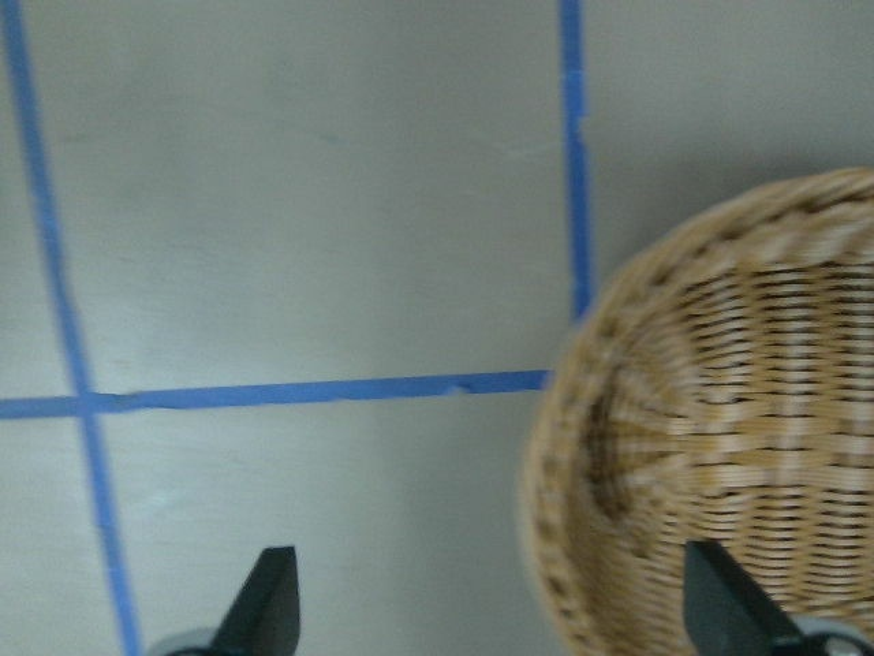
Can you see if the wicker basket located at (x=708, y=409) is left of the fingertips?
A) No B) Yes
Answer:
A)
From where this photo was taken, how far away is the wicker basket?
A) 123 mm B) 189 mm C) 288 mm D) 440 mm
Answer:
C)
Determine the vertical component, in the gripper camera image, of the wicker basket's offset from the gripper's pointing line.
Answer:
7 mm up
